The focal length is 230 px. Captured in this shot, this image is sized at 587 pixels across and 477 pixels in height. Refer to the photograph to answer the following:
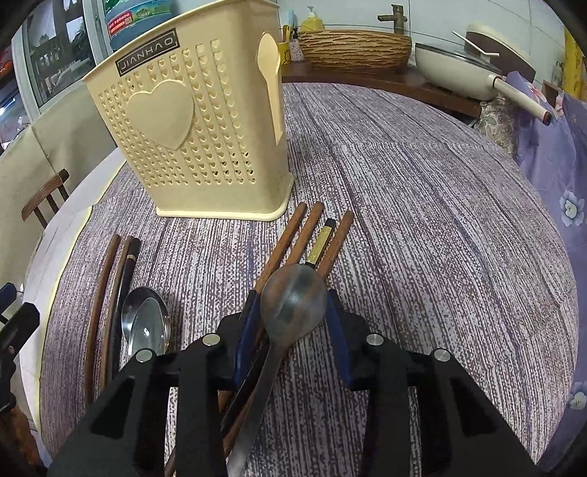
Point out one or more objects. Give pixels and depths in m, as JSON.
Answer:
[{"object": "metal spoon", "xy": [292, 307], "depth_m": 0.112}, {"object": "cream holder", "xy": [202, 135], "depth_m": 0.124}, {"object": "purple-clothed worktop", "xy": [423, 191], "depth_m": 0.183}, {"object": "wicker basket", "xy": [354, 47], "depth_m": 0.448}]

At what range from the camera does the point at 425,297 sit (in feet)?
0.405

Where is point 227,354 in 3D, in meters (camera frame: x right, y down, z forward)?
(-0.024, 0.042, 0.074)

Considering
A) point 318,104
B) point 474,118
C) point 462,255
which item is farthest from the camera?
point 474,118

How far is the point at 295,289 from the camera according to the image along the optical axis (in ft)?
0.378

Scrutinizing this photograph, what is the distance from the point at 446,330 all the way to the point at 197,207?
0.671ft

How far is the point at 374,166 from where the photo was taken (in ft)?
0.690

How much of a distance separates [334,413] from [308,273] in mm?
77

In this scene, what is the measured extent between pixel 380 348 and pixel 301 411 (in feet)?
0.195

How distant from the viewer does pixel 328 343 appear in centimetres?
11.5

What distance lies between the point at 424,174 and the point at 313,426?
23.0 centimetres

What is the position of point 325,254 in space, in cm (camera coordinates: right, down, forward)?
(2.1, 1.0, 14.8)

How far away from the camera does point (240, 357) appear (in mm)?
73

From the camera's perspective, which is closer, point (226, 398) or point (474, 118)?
point (226, 398)

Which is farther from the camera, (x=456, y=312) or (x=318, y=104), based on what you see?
(x=318, y=104)

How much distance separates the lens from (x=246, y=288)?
0.143m

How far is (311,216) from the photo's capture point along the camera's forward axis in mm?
168

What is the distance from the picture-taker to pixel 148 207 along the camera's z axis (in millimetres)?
212
